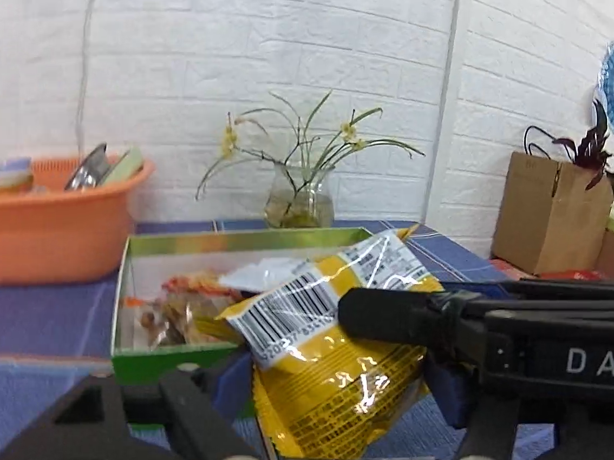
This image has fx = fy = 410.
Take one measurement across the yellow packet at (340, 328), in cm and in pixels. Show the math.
Actual size ≈ 6.9 cm
Edge pixels: (313, 262), (383, 433)
Size in pixels = √((383 - 313)² + (433 - 262)²) = 185 px
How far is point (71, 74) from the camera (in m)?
0.476
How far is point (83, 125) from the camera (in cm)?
51.7
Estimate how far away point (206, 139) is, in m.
0.614
